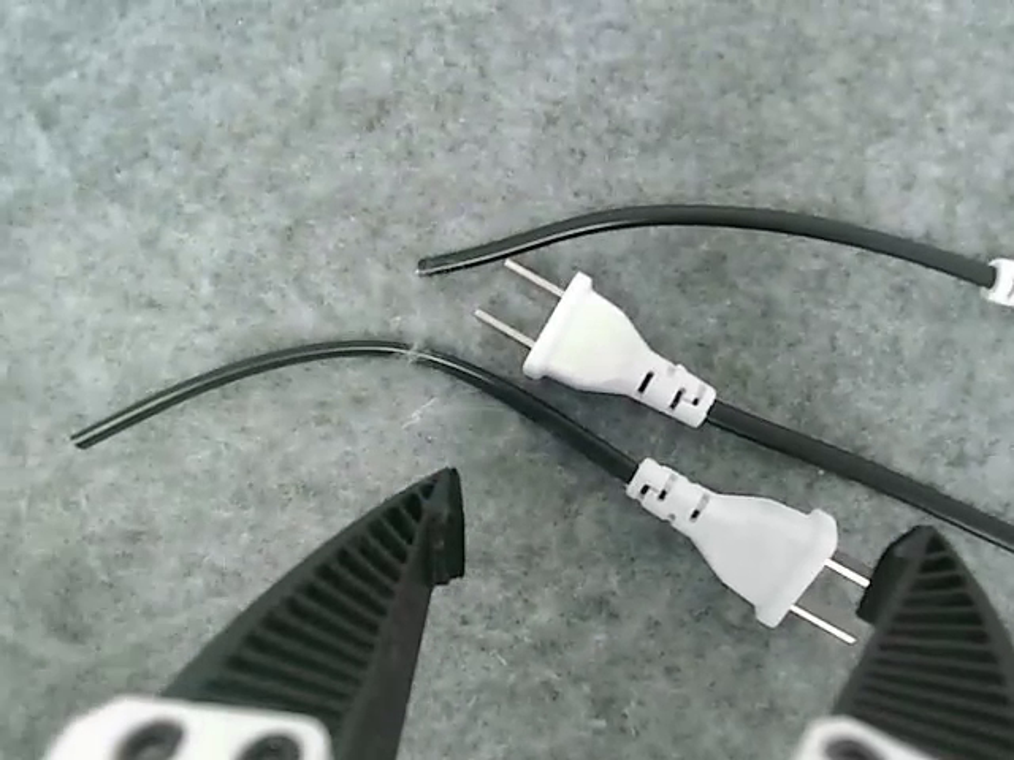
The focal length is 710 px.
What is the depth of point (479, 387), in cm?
15.8
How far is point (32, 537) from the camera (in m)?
0.15
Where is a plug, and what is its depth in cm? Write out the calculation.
Position in the image: (590, 347)
Edge pixels: (567, 384), (627, 316)
Apparent size = √((627 - 567)² + (384 - 316)²) = 91 px
Physical size ≈ 1.9 cm
Depth = focal length × physical size / apparent size = 710 × 1.9 / 91 = 14.8 cm
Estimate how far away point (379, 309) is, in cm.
16.1
